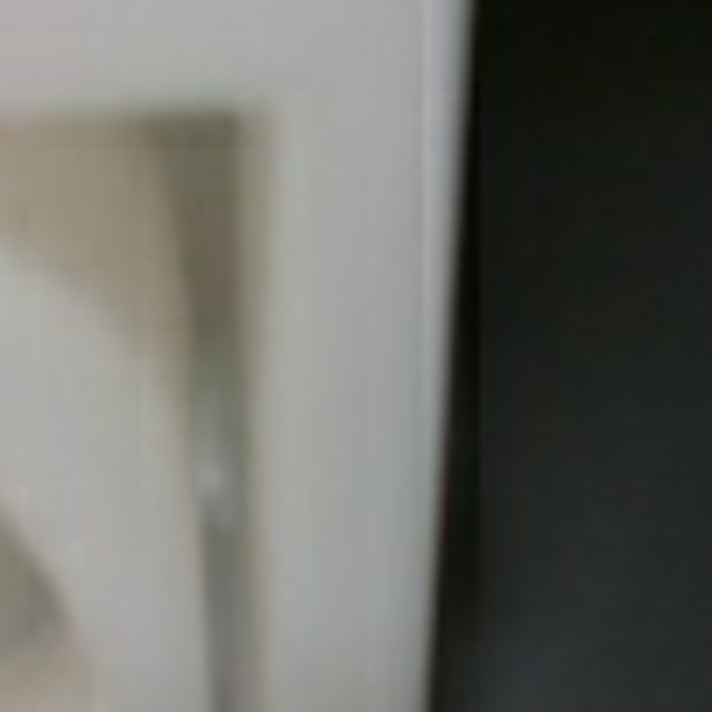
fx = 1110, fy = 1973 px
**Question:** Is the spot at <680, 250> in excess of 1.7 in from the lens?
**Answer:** yep

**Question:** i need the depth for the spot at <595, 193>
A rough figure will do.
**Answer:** It's 4 in away.

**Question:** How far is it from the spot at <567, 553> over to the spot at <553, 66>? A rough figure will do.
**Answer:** About 1 in.

